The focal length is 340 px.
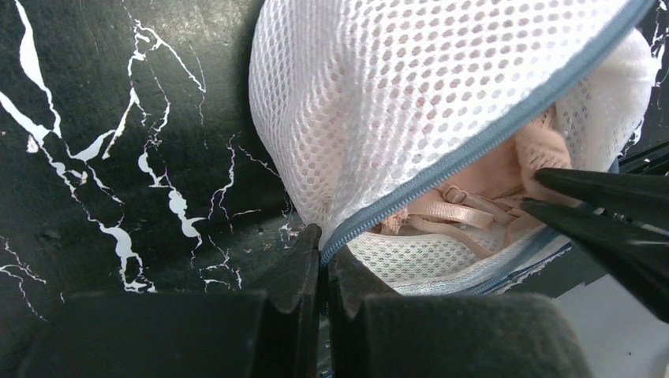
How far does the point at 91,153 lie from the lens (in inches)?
6.32

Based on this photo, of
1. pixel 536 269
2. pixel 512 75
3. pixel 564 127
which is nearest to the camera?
pixel 512 75

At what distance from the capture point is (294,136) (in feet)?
0.413

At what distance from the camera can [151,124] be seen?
16.7cm

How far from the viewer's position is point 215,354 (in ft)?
0.099

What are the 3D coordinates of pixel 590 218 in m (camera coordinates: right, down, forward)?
(0.105, 0.011, 0.135)

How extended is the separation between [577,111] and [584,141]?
0.60 inches

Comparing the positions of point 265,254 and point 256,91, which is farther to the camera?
point 265,254

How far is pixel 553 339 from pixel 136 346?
38mm

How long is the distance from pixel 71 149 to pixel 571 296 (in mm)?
461

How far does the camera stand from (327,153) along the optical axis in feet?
0.391

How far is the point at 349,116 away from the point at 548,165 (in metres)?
0.113

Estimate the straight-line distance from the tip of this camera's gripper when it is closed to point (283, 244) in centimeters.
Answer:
7.0

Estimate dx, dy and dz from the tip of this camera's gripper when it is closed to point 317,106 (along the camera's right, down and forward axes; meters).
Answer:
(-0.001, -0.048, -0.030)

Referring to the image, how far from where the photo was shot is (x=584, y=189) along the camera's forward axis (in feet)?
0.461

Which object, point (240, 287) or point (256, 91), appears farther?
point (240, 287)

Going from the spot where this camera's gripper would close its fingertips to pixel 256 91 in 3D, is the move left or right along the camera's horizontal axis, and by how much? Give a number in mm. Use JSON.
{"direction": "left", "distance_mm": 31}

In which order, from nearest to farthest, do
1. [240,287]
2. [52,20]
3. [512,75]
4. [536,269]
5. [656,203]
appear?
[512,75]
[656,203]
[52,20]
[240,287]
[536,269]

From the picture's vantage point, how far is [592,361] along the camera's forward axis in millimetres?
432

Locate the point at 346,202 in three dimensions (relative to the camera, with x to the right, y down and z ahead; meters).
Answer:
(0.006, 0.003, 0.104)

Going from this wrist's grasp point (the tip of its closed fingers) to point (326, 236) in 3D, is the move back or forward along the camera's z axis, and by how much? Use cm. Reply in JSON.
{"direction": "back", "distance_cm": 4.2}

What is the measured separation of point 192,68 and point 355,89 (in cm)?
10.1

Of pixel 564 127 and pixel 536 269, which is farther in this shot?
pixel 536 269

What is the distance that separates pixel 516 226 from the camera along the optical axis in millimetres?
164

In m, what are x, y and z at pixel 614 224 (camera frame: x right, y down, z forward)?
(0.109, 0.012, 0.128)

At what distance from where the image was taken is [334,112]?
0.380 ft
